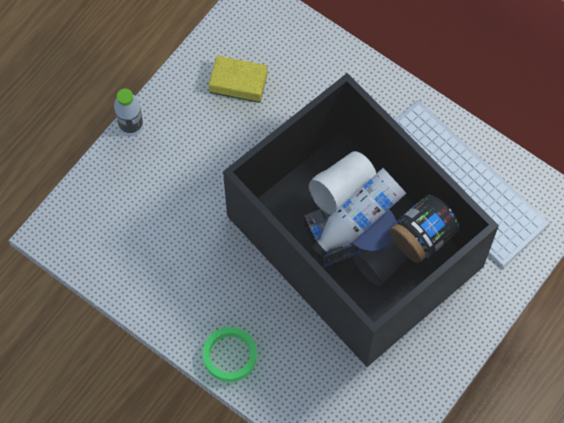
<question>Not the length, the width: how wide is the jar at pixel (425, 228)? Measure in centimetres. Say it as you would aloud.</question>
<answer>twelve centimetres</answer>
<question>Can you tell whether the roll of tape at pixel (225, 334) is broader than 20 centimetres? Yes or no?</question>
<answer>no</answer>
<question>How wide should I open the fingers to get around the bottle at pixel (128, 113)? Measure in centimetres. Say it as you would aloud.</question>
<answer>five centimetres</answer>
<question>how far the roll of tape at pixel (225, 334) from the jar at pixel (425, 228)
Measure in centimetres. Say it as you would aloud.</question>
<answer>forty-three centimetres</answer>
